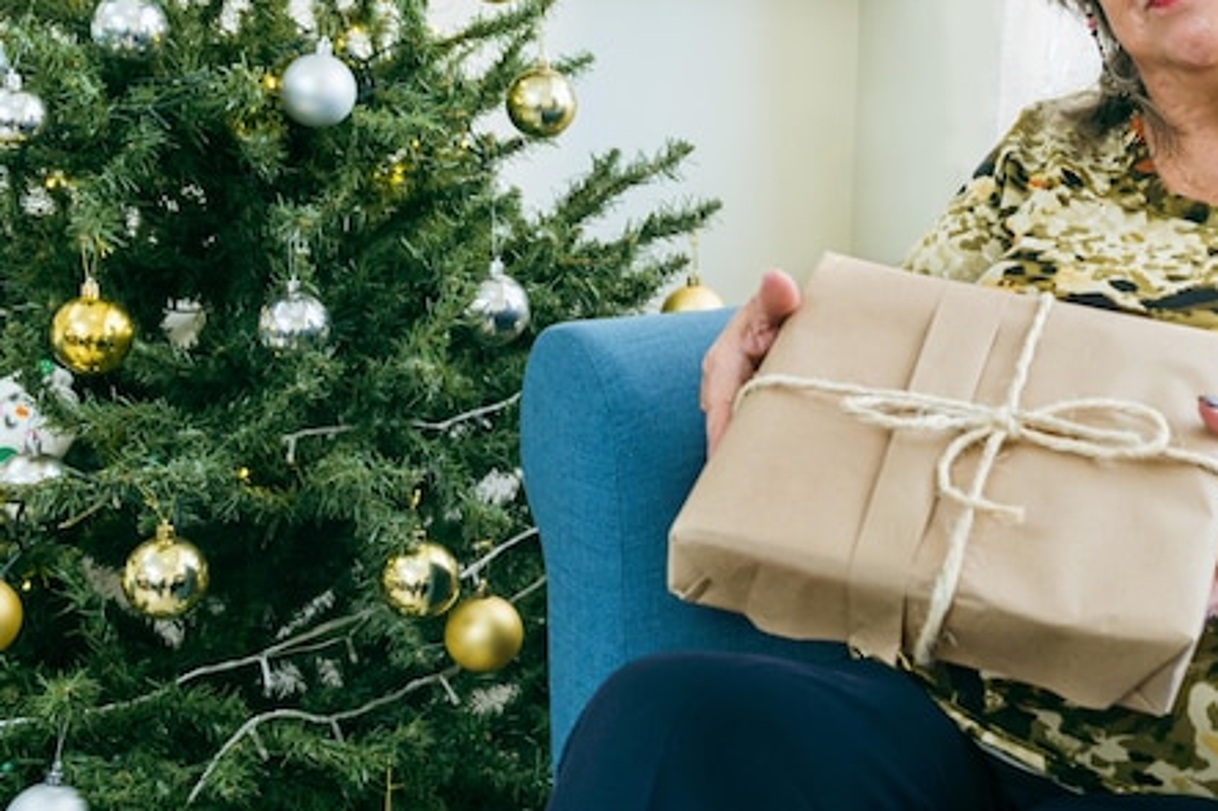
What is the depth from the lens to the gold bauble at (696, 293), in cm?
199.8
